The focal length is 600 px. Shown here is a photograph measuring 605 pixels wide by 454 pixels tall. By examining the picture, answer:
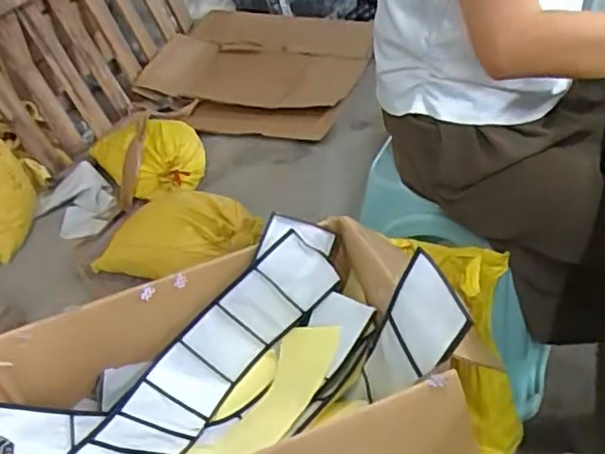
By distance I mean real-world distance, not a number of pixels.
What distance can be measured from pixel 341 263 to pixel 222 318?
0.163 m

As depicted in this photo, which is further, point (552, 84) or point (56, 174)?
point (56, 174)

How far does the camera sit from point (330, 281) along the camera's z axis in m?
0.746

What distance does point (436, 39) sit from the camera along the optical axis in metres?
0.816

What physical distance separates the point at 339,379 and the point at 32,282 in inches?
49.31

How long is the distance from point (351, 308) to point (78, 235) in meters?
1.246

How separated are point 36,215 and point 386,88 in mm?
1390

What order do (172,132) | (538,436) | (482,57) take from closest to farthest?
(482,57) < (538,436) < (172,132)

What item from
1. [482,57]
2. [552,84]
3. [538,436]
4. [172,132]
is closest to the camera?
[482,57]

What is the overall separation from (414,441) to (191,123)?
174.0 cm

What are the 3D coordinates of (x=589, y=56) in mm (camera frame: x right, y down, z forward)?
(306, -182, 645)

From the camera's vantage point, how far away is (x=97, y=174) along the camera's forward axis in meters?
1.916

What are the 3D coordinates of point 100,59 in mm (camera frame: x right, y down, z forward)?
(-767, -640, 2299)

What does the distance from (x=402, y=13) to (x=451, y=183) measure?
0.247 meters

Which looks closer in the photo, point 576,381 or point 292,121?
point 576,381

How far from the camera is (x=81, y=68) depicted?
224.0cm

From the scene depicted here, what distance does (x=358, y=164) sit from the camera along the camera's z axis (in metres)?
1.851

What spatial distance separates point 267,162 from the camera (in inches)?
75.61

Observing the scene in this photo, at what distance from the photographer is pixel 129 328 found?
71.1cm

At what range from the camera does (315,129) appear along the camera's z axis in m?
2.034

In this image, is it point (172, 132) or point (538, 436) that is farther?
point (172, 132)

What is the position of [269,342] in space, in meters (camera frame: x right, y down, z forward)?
(-0.041, 0.144, 0.756)

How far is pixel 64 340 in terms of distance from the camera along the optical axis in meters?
0.694
